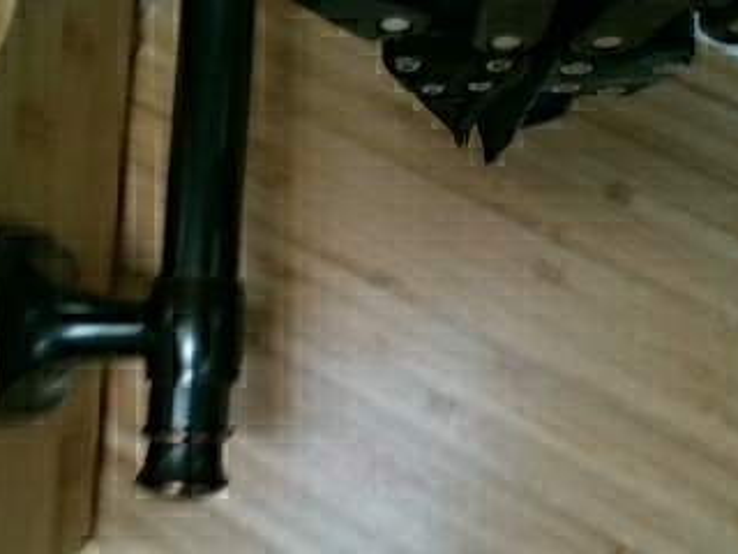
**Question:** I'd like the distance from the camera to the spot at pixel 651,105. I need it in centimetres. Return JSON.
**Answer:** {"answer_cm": 26.5}

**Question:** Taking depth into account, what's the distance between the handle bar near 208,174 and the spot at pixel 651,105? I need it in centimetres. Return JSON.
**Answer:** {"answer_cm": 16.7}

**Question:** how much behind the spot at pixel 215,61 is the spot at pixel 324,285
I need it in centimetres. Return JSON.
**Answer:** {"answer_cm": 6.6}

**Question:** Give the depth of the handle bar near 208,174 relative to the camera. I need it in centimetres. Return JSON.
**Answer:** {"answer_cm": 19.6}

